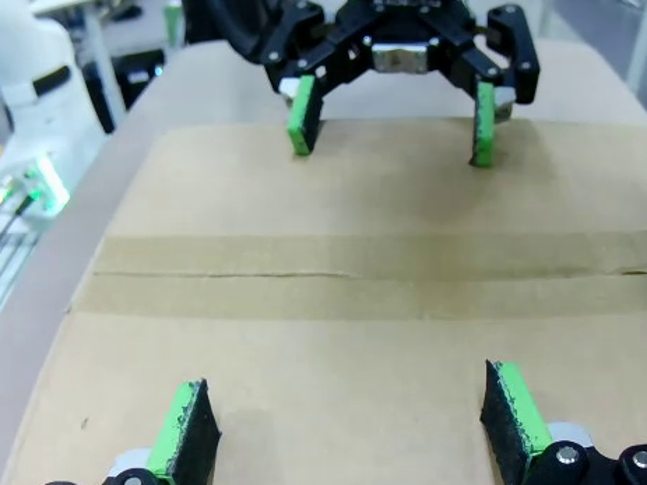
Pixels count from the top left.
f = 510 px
The camera sees the spot at [250, 194] at a depth of 235 mm.
Relative to the spot at [510, 436], the spot at [317, 396] is further back by 41 mm.
From the lens, the spot at [16, 271] is about 556 mm away.
The camera's distance to the spot at [315, 37] comes out to 288 mm.
The direct distance between the spot at [317, 396] and the spot at [510, 436] works out to 64 mm.
The camera is separated from the spot at [562, 310] by 171 mm.
Seen from the camera, the spot at [25, 104] lies at a depth of 530 mm.
